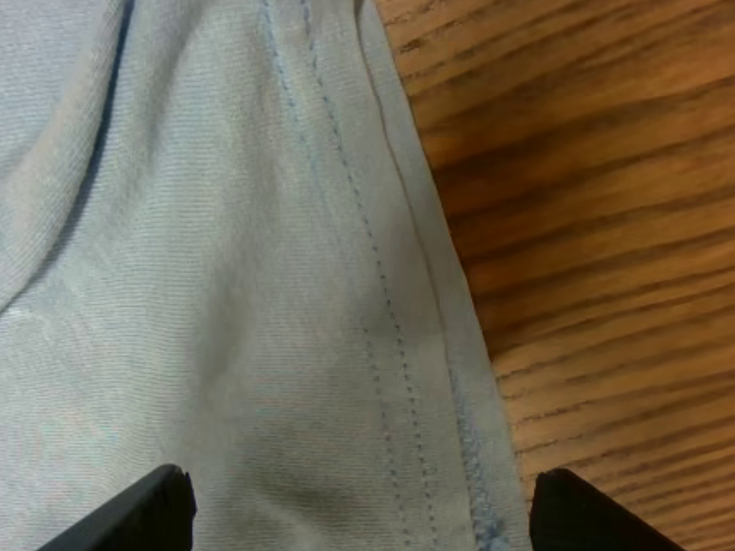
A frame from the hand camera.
The stitched hem at pixel (x=404, y=366) sits 0.034 m from the gripper's fingertips.
